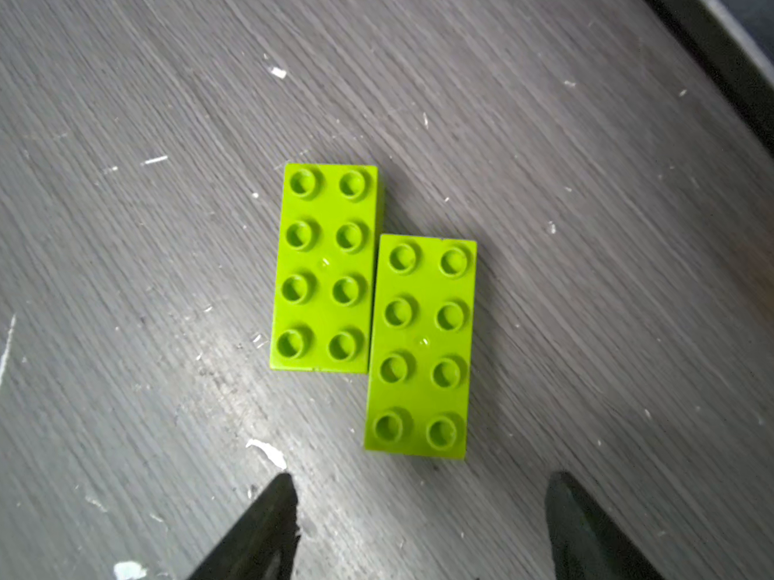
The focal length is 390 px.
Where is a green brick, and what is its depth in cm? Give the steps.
Position in the image: (416, 421)
Edges: (371, 342), (470, 350)
Apparent span = sqrt((470 - 371)**2 + (350 - 342)**2) = 99 px
Real span ~ 3.1 cm
Distance from the camera = focal length * real span / apparent span = 390 * 3.1 / 99 = 12.2 cm
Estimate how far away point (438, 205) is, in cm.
14.7
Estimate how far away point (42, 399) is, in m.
0.144
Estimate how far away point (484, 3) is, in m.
0.155
